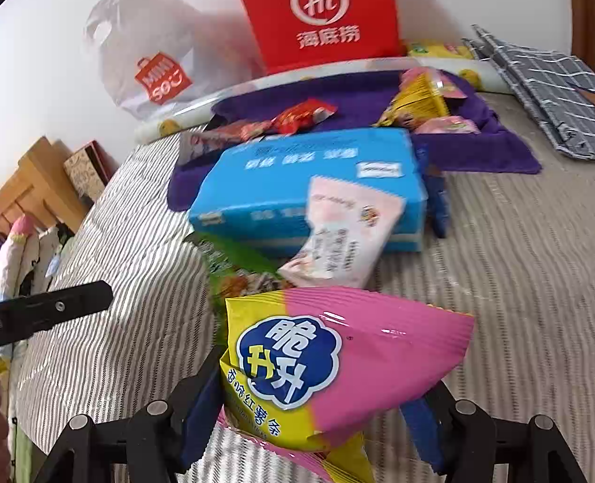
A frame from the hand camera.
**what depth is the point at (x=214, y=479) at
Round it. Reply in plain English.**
The camera is 12 centimeters from the point at (x=214, y=479).

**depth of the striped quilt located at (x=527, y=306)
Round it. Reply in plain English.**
It's about 14 centimeters away.

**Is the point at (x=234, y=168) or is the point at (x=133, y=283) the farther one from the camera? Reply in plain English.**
The point at (x=133, y=283).

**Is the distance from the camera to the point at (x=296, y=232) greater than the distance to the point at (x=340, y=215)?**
yes

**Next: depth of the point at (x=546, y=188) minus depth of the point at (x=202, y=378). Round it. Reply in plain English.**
by 12 centimeters

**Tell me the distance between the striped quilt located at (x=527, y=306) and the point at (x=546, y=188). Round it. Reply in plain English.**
~15 centimeters

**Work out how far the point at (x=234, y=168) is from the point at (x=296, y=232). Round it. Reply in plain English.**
The distance is about 7 centimeters.

